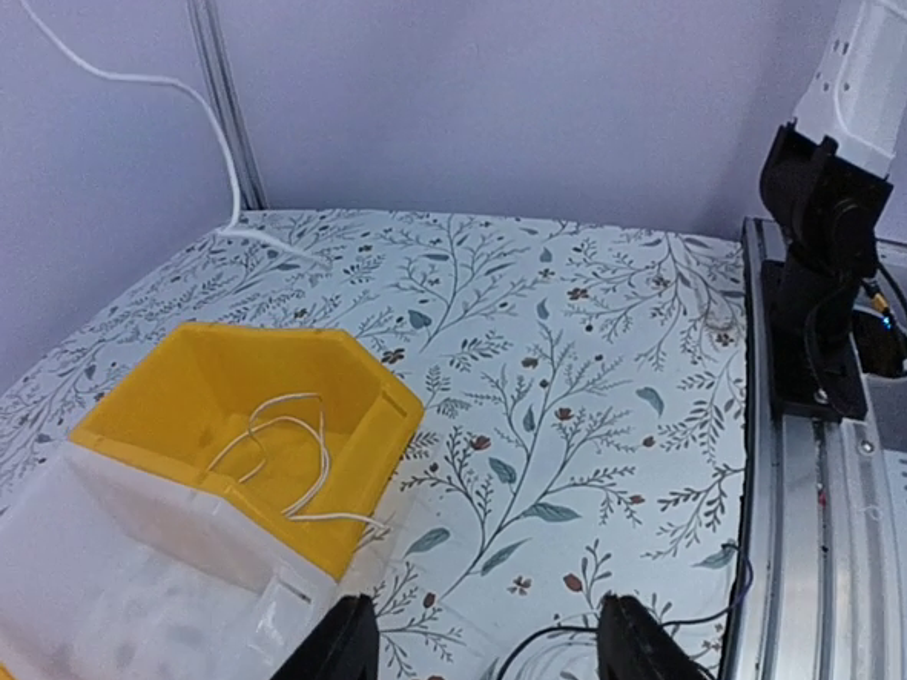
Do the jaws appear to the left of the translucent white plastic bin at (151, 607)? no
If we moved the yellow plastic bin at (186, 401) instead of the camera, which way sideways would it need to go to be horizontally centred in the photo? right
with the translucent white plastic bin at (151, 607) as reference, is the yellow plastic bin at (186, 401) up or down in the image up
